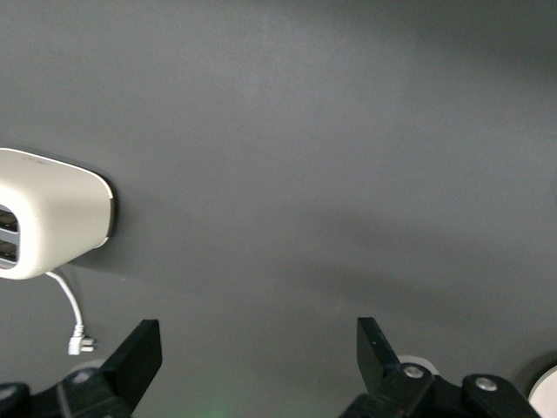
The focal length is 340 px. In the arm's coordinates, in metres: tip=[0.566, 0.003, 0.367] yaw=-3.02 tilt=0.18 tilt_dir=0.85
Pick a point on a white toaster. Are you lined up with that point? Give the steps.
White toaster: at (49, 213)
Spot straight below the gripper: (307, 202)
Error right in the image ≈ -0.317 m
Error up in the image ≈ 0.010 m, after correcting for the viewing angle (in raw pixels, the point is below the landing spot)
Image right, in the arm's axes = (cos(yaw), sin(yaw)) = (cos(-3.02), sin(-3.02)) = (-0.993, -0.121)
Image up, in the arm's axes = (-sin(yaw), cos(yaw)) = (0.121, -0.993)
Move = error right × image right + error up × image up = -0.317 × (-0.993, -0.121) + 0.010 × (0.121, -0.993) = (0.316, 0.028) m
Target = tip + move = (0.566, 0.003) + (0.316, 0.028) = (0.882, 0.031) m
Length of the move = √(0.316² + 0.028²) = 0.317 m
Lined up (within 0.02 m)? 0.317 ≥ 0.02, so no
